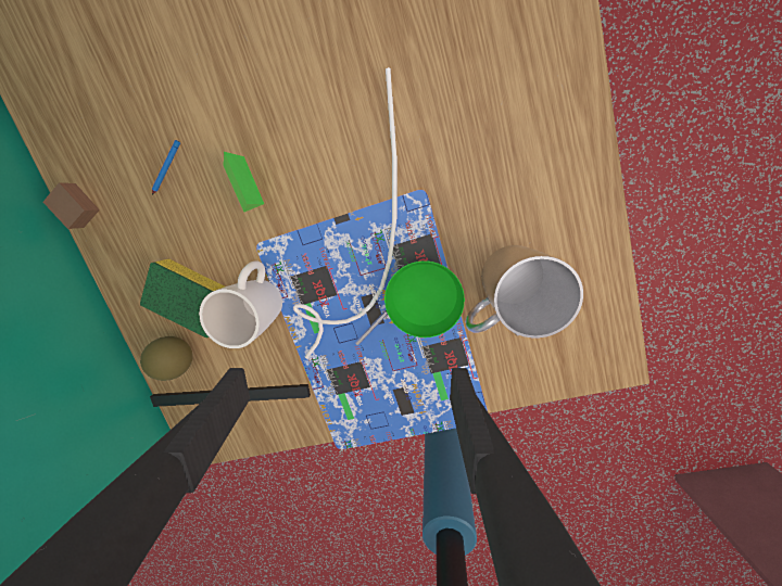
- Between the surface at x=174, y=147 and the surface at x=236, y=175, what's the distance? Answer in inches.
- 4.6 inches
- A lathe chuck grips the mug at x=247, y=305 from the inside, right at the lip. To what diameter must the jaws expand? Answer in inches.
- 2.8 inches
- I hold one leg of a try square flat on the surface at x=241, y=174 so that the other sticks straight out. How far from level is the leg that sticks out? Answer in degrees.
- 0 degrees
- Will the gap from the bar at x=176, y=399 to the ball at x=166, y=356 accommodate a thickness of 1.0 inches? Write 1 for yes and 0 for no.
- 1
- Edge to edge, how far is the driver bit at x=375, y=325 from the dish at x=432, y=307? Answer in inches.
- 0.6 inches
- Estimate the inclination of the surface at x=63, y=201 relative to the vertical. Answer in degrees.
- 90 degrees
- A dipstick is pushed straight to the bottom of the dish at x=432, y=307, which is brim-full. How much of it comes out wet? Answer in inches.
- 1.0 inches
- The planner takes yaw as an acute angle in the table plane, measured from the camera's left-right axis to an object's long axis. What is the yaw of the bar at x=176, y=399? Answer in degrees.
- 8 degrees
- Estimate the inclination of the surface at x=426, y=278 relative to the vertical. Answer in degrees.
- 90 degrees
